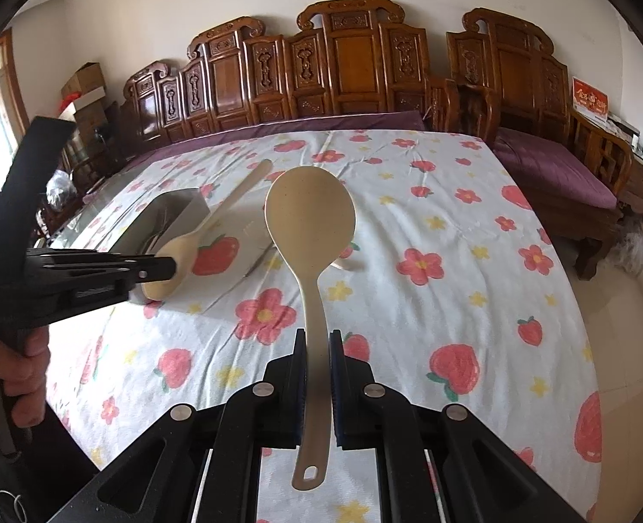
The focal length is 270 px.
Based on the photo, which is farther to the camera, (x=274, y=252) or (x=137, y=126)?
(x=137, y=126)

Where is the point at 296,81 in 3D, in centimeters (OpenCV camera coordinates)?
(-12.2, -91.4, 111.8)

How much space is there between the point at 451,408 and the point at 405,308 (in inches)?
7.67

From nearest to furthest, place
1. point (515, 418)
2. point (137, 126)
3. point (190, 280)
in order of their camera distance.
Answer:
1. point (515, 418)
2. point (190, 280)
3. point (137, 126)

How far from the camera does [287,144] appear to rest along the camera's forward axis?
62.2cm

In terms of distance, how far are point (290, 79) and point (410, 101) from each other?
605 mm

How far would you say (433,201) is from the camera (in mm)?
373

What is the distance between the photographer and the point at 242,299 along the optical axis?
291 millimetres

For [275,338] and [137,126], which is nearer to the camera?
[275,338]

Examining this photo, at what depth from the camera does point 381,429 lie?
0.207 feet

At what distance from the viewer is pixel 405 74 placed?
976 mm

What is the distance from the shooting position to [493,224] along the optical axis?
322 mm

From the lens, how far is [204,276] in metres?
0.328

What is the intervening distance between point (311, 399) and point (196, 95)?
1744mm

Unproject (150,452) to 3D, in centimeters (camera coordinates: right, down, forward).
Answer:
(-4.5, 5.0, 4.5)

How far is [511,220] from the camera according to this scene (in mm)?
323

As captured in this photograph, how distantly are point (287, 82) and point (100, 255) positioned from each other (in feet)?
4.363

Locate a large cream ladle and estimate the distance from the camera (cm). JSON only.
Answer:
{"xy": [310, 224], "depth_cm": 15.0}

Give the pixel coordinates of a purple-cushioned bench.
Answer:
[552, 164]
